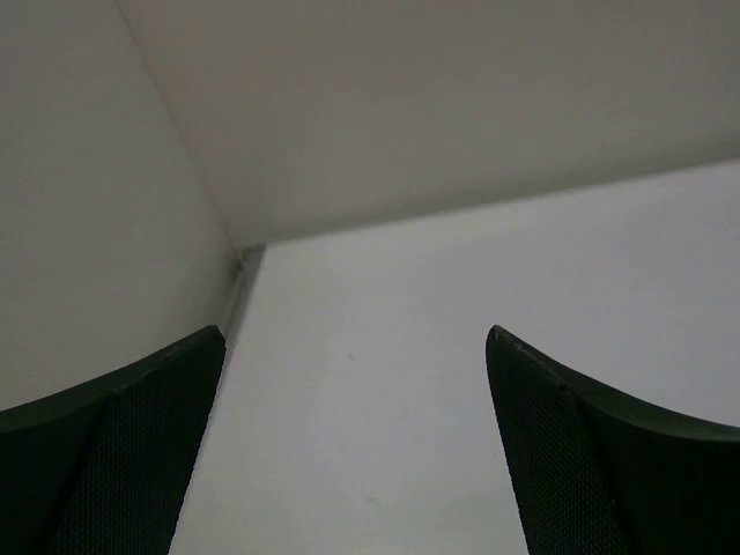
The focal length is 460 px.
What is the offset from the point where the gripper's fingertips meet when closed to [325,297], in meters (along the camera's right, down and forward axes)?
(-0.053, 0.004, 0.455)

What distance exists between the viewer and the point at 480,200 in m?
0.74

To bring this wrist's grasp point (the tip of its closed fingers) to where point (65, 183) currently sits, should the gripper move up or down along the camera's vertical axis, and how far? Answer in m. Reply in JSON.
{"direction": "up", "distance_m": 0.113}

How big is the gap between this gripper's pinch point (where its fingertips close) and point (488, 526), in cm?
27.7

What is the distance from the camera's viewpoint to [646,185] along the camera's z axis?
0.66 metres

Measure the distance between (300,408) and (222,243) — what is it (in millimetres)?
392

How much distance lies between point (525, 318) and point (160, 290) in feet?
1.45

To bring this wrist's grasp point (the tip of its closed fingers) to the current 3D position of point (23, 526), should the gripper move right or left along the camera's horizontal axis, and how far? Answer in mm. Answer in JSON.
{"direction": "left", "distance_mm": 45}

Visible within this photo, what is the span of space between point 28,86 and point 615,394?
1.717 feet

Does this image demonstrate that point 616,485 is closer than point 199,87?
Yes

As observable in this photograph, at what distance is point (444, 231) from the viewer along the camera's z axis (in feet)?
2.20

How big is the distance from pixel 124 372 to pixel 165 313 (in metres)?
0.51

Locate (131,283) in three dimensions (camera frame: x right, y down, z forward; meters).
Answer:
(-0.272, 0.002, 0.514)

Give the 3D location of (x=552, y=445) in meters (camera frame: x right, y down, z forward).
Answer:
(0.038, 0.034, 0.093)

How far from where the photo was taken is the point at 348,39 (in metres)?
0.59

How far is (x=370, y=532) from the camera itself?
0.36m

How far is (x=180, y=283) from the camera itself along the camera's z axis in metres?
0.62

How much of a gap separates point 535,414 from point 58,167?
490 mm

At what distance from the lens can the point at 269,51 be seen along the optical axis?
1.955 ft

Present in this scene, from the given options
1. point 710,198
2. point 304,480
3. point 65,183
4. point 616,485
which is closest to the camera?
point 616,485

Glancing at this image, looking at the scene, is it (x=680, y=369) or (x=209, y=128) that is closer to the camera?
(x=680, y=369)

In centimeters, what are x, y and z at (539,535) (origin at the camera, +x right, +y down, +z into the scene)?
(3.8, 5.7, 10.0)

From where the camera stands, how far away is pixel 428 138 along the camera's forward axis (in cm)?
67.5

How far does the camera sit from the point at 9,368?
0.35 m

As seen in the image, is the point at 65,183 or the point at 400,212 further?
the point at 400,212

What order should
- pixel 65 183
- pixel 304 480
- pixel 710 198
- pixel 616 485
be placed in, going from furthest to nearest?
pixel 710 198
pixel 65 183
pixel 304 480
pixel 616 485

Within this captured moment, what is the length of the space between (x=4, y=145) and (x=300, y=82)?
14.19 inches
